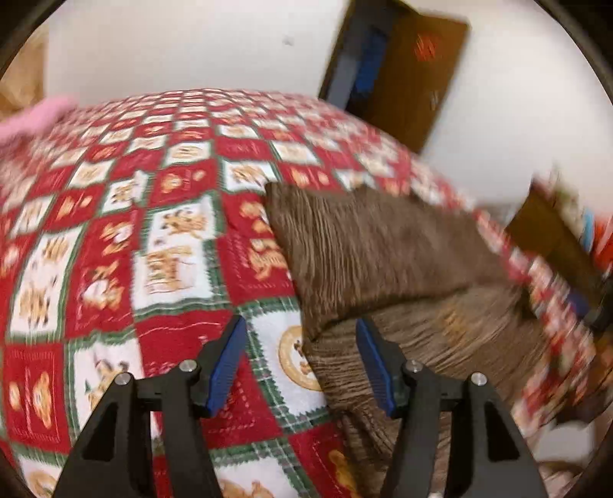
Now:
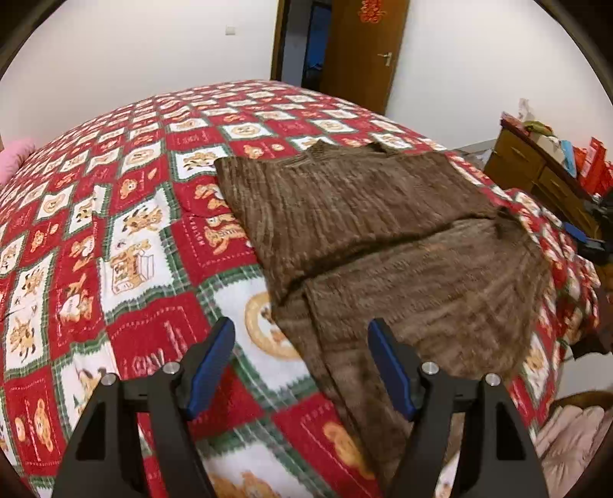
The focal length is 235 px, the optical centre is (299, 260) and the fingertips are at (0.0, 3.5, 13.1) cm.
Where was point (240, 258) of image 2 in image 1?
[280, 289]
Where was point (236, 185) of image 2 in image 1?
[284, 214]
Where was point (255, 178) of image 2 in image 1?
[303, 210]
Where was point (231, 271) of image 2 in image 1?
[271, 299]
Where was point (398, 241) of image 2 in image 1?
[420, 299]
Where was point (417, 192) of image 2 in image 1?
[443, 251]
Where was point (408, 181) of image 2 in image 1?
[436, 239]
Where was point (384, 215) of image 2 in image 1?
[412, 271]
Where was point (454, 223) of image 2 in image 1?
[470, 287]
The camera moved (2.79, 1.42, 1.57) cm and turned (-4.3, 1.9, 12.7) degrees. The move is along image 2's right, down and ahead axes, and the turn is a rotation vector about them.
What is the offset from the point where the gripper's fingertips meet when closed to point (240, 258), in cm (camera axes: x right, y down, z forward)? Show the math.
Same point in image 1: (280, 289)
Lens distortion: small
Corrected for the turn = (280, 289) rotated by (4.3, -1.9, -12.7) degrees = (277, 276)
Disparity in x = 277 - 240 = 37 px
Pixels from centre = 277 - 299 = -22 px
Depth = (focal length * move right - pixels from centre * move ahead) / disparity = (235 * 2.79 - (-22) * 1.57) / 37 = (655.65 - (-34.54)) / 37 = 690.19 / 37 = 18.7 cm
Right of the camera = (x - centre x) * depth / focal length = (240 - 299) * 18.7 / 235 = -4.7 cm
Down from the camera = (y - centre y) * depth / focal length = (258 - 260) * 18.7 / 235 = -0.2 cm
Offset = (right, down, depth) - fingertips = (-4.7, -0.2, 18.7) - (0.0, 3.5, 13.1) = (-4.7, -3.7, 5.6) cm
Between the fingers? no
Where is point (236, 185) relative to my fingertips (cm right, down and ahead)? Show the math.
Same point in image 1: (284, 214)
Lens distortion: too large to triangulate
Depth by eye: about 23.4 cm
Right of the camera: about -6.6 cm
Down from the camera: about -7.9 cm
Offset = (right, down, depth) - fingertips = (-6.6, -7.9, 23.4) - (0.0, 3.5, 13.1) = (-6.6, -11.4, 10.3) cm
Between the fingers? no
